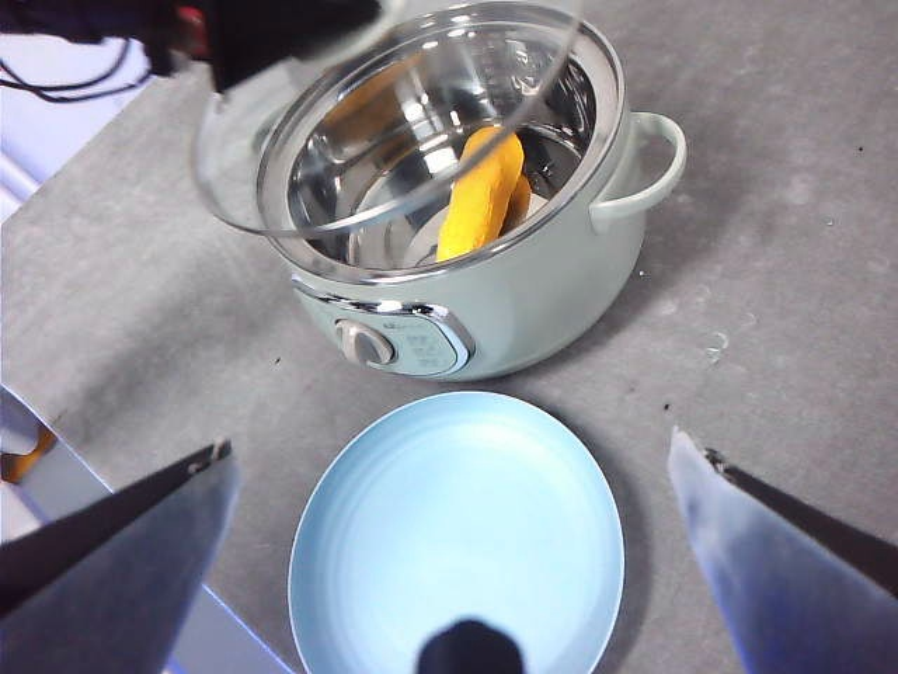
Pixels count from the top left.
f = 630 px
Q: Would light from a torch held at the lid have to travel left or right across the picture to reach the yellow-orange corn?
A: right
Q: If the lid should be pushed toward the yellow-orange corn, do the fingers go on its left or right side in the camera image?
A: left
